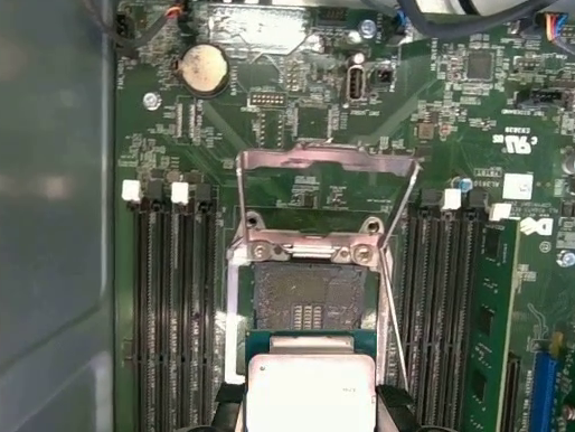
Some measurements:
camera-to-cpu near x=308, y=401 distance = 13.9 centimeters.
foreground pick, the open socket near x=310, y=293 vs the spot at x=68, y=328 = The spot at x=68, y=328.
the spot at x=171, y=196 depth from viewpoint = 19.6 centimeters.
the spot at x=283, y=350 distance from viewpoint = 14.4 centimeters.
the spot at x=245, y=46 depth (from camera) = 20.0 centimeters.
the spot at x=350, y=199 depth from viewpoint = 20.5 centimeters.
